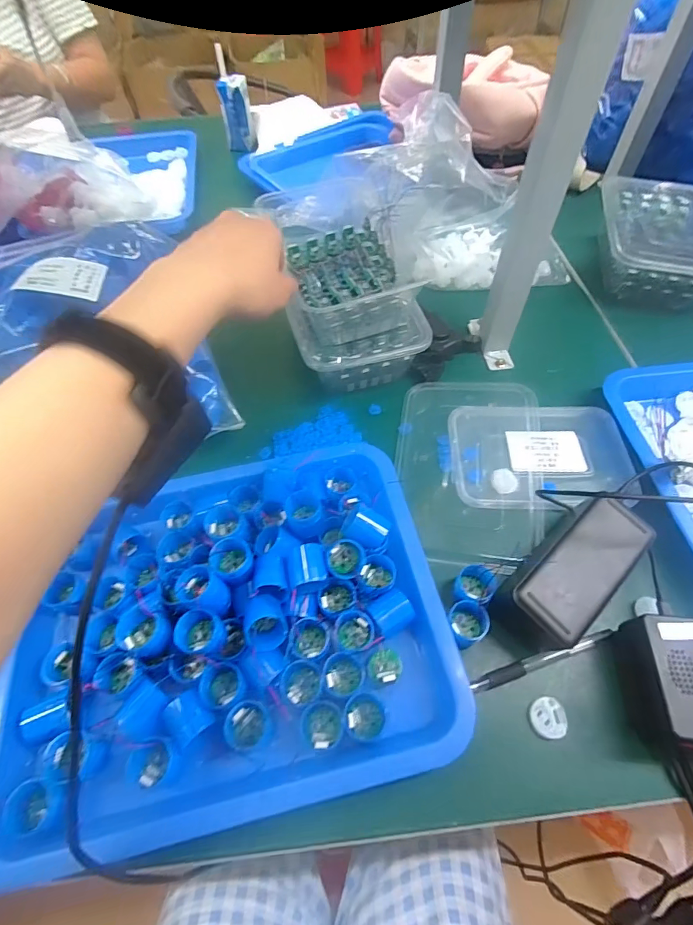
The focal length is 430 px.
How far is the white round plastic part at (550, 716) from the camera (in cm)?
31.6
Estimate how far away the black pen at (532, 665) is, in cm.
33.2
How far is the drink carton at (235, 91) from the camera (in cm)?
79.7
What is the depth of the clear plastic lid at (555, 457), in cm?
43.1
